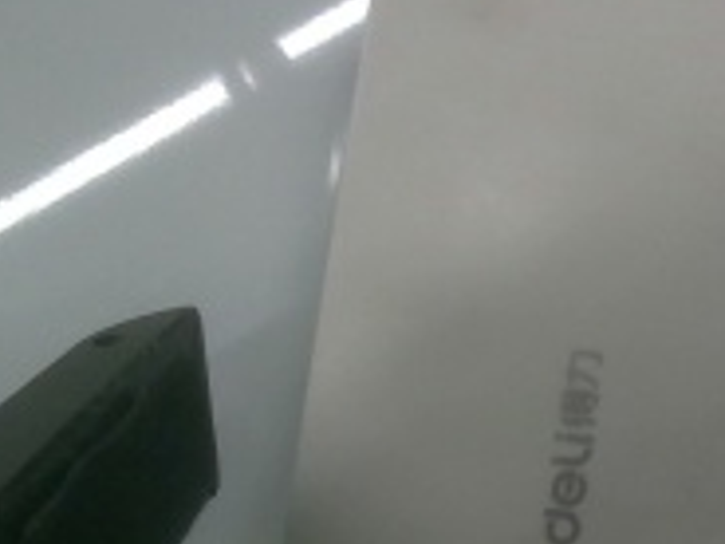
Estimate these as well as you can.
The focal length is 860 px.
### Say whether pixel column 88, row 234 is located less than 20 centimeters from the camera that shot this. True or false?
True

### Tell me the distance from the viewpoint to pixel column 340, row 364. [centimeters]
11.8 centimeters

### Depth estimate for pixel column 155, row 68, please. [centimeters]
12.1 centimeters

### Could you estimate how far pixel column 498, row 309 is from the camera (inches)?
4.7 inches

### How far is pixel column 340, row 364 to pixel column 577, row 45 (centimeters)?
5.8 centimeters

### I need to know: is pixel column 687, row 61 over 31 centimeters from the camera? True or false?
False

